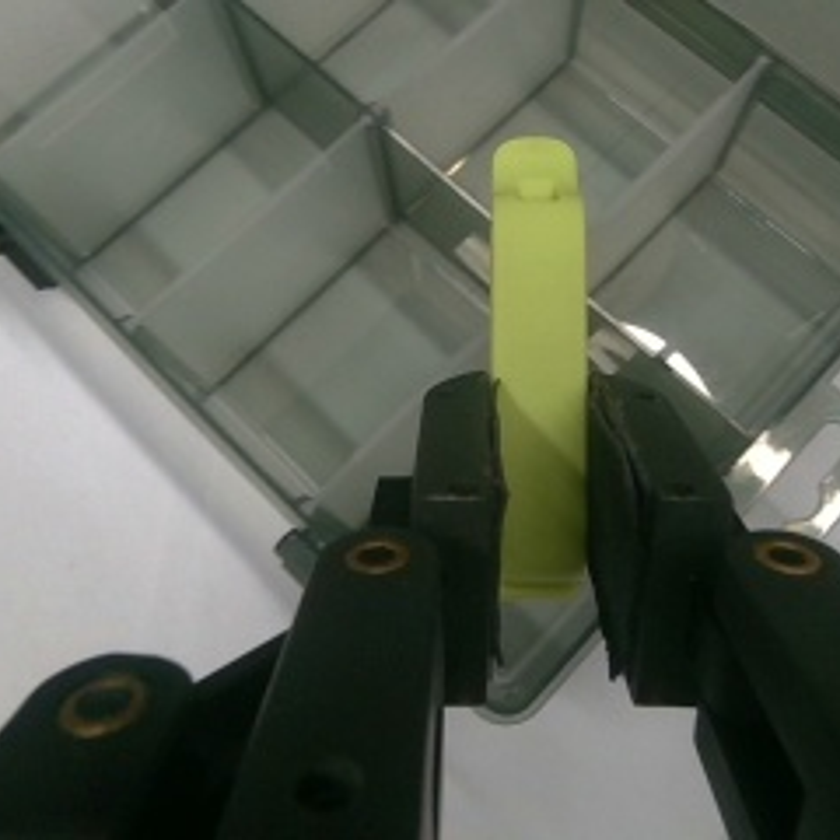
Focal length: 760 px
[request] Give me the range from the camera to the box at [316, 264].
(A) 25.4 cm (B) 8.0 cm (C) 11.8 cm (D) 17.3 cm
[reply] D
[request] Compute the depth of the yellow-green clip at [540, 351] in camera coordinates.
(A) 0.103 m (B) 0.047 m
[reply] A
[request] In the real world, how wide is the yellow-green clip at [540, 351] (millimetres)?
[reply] 13 mm
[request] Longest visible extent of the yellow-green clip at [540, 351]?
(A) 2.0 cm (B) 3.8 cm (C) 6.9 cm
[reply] C
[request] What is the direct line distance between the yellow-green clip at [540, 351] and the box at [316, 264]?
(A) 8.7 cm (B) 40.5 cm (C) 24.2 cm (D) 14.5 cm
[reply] A
